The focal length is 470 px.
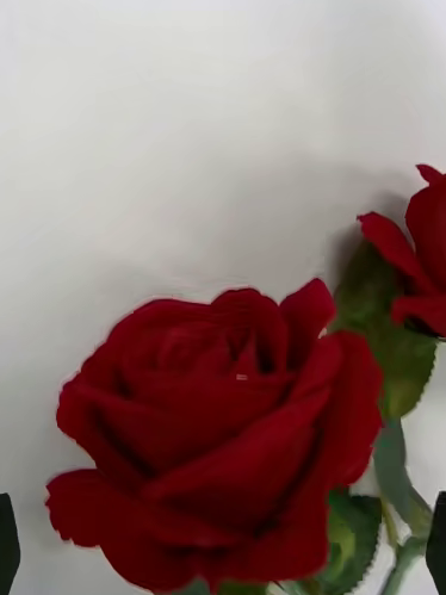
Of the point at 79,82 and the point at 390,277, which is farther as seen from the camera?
the point at 390,277

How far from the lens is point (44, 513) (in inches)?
6.06

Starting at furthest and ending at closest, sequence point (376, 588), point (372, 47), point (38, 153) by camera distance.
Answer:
point (376, 588) > point (372, 47) > point (38, 153)

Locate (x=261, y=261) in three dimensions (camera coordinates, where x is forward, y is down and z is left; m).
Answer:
(0.171, -0.013, -0.014)

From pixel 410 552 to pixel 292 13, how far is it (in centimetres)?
23.7

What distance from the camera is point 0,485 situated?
5.82 inches

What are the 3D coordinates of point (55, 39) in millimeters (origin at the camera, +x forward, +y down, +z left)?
(134, -76, 49)

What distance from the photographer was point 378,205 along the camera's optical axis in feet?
0.61

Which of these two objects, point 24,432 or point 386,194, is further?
point 386,194

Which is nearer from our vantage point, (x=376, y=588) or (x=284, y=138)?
(x=284, y=138)

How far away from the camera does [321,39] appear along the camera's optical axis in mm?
166

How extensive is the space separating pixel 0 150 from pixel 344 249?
4.94 inches

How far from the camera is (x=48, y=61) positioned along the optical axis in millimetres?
134

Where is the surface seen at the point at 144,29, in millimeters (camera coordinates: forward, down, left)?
(143, -85, 25)

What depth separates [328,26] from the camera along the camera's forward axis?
16.7 centimetres

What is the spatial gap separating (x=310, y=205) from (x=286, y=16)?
0.07m

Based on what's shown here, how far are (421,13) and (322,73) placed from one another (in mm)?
55

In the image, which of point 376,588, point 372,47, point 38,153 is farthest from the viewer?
point 376,588

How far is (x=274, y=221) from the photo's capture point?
171 millimetres

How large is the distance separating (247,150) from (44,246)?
7.5 centimetres

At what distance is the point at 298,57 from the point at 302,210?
0.06m

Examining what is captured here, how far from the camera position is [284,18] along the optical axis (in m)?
0.16

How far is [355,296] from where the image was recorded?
0.599 feet
